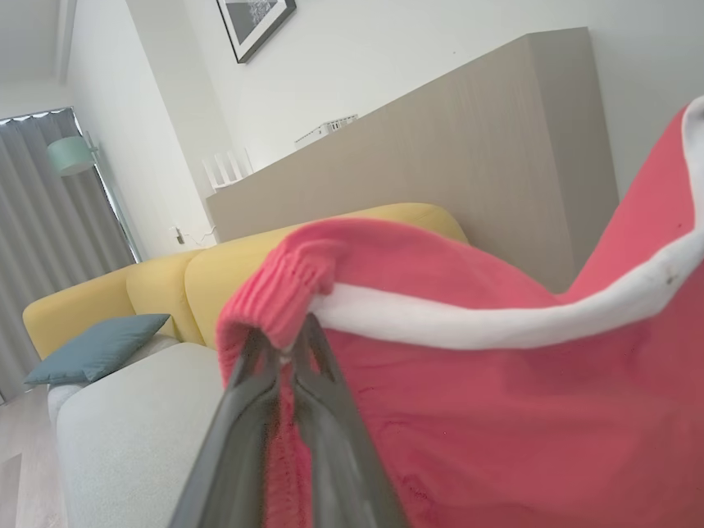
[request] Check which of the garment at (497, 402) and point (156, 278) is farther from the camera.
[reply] point (156, 278)
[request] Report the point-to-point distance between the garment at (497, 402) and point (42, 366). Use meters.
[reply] 1.93 m
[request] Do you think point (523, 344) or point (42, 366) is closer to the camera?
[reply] point (523, 344)
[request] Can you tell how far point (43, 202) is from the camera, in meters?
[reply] 2.95 m
